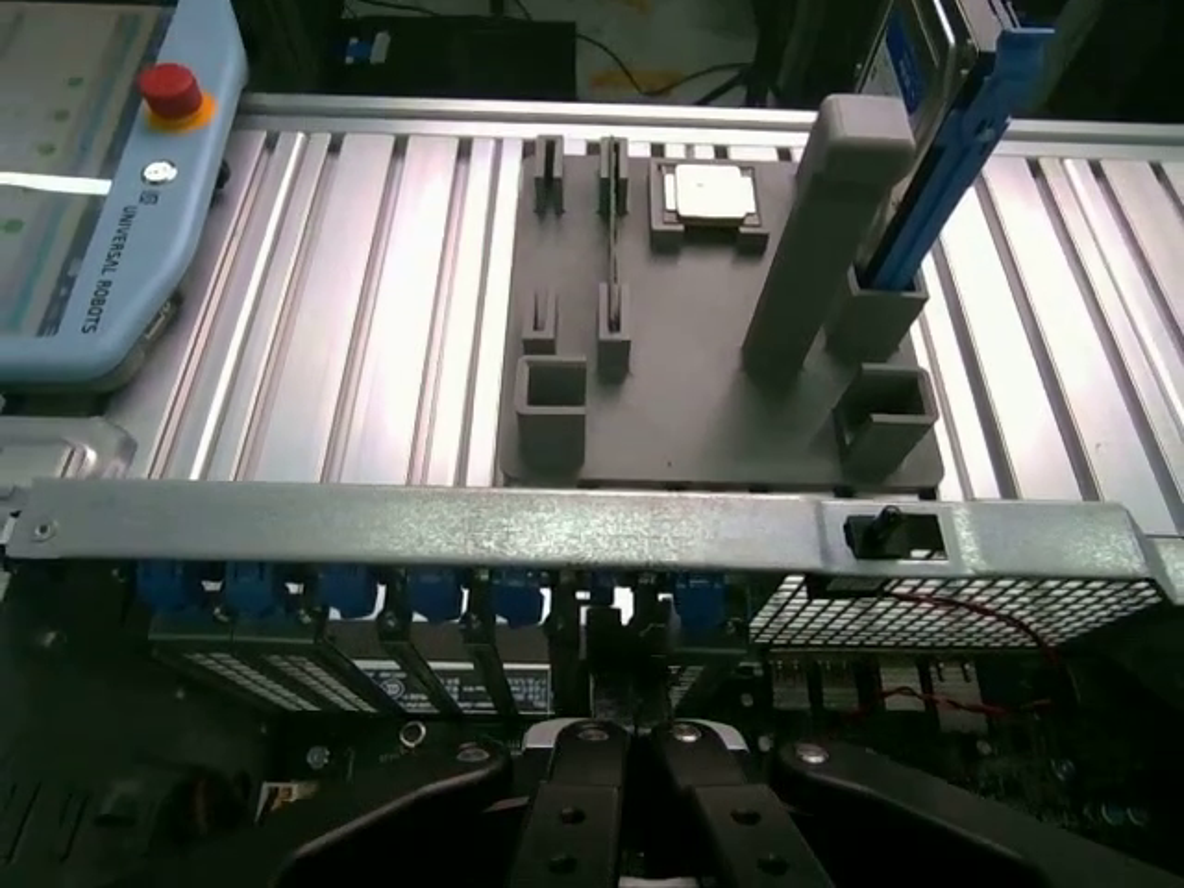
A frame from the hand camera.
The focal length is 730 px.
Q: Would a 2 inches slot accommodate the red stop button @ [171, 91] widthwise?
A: Yep
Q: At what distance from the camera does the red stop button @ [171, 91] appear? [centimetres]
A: About 38.6 centimetres
